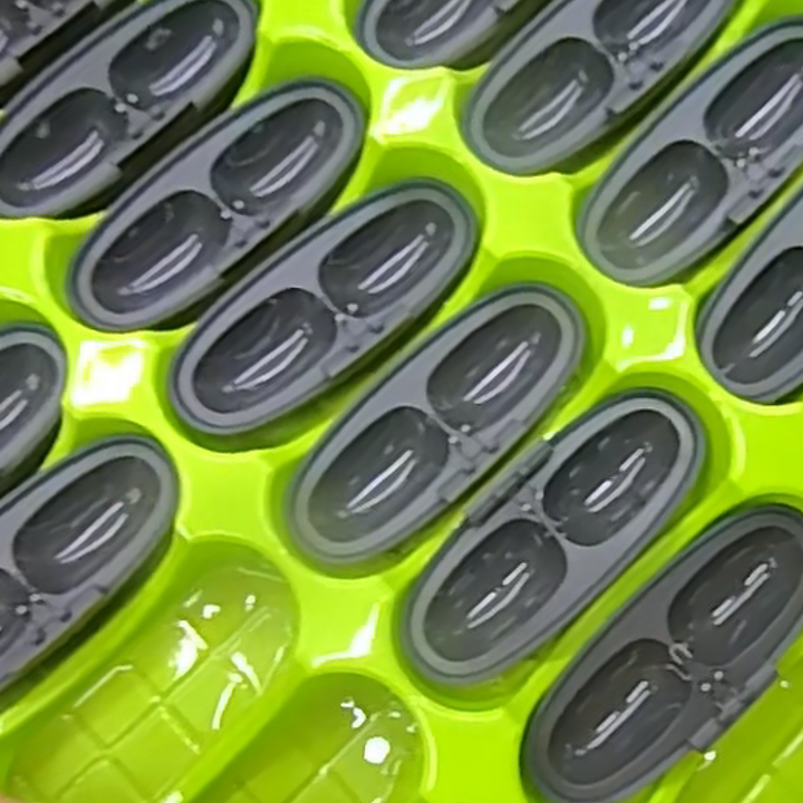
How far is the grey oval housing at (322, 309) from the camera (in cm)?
18.7
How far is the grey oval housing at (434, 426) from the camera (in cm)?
18.3
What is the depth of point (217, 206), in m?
0.185
